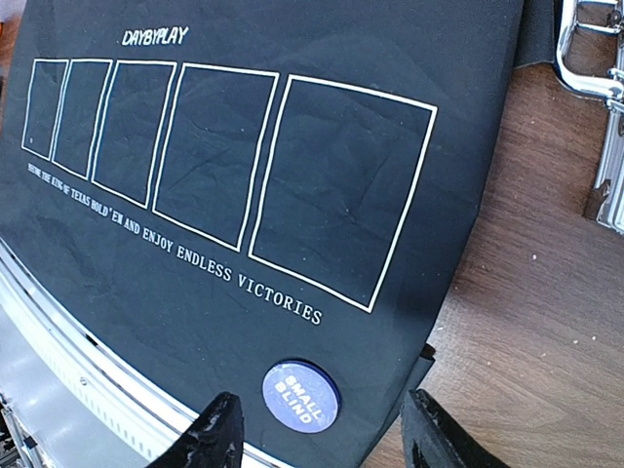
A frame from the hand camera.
the point at (185, 387)/the point at (426, 201) closer to camera:
point at (426, 201)
nearer of the point at (46, 167) and the point at (320, 114):
point at (320, 114)
3D dist the point at (348, 229) to the point at (46, 167) (cm):
29.1
